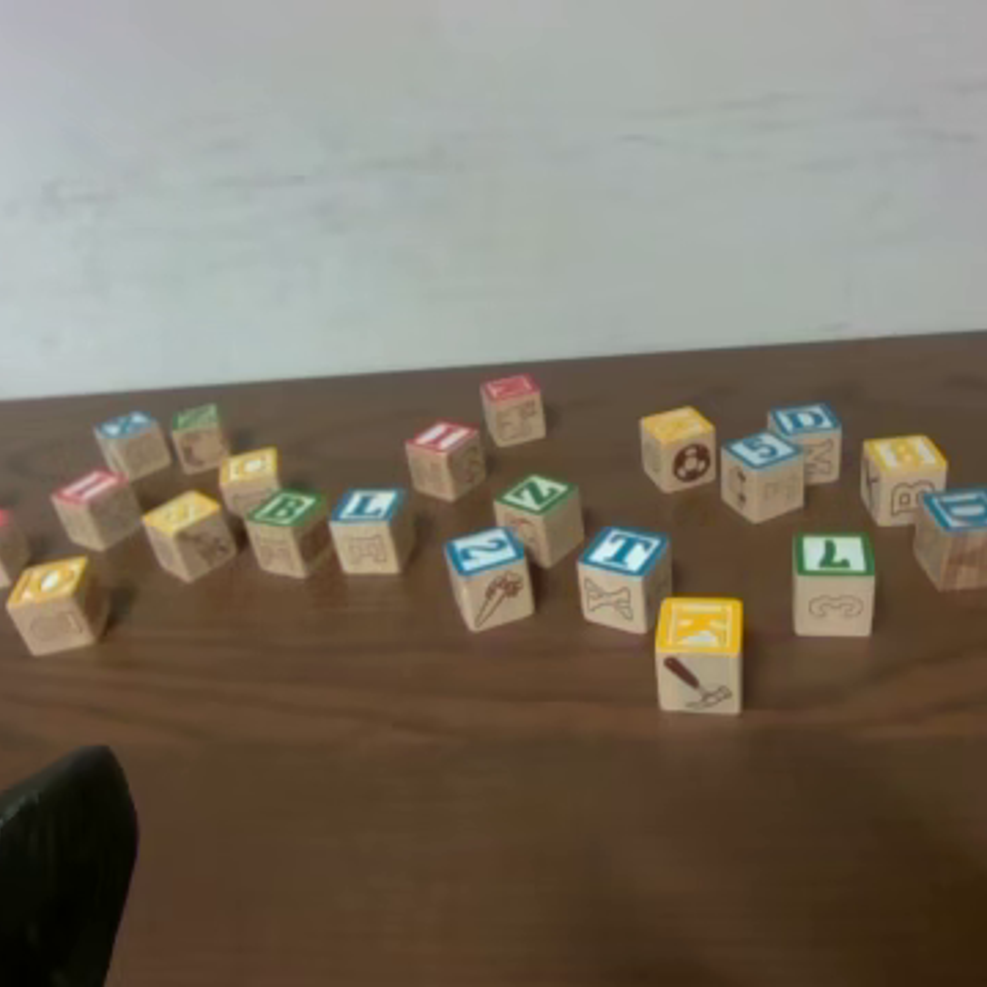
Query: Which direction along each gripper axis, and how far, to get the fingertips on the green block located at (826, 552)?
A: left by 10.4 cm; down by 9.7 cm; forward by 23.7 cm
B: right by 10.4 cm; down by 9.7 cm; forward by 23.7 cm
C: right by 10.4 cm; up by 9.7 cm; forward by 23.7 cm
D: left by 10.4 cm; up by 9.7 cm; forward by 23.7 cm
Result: B
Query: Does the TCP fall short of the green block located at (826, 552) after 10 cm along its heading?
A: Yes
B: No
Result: A
